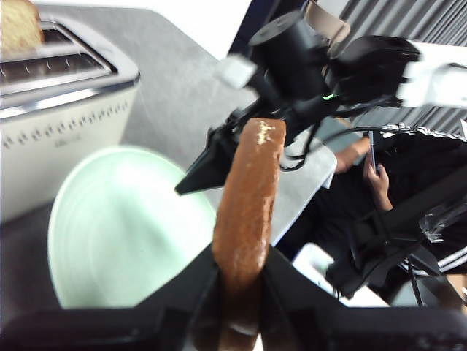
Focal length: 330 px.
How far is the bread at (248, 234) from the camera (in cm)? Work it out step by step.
Real size ≈ 1.7 cm
Edges: (213, 230), (270, 238)
Size in pixels = √((270 - 213)² + (238 - 230)²) = 58 px
Depth = focal length × real size / size in pixels = 330 × 1.7 / 58 = 9.7 cm
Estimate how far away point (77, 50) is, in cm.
39.2
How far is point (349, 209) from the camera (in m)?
1.117
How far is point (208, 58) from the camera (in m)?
1.032
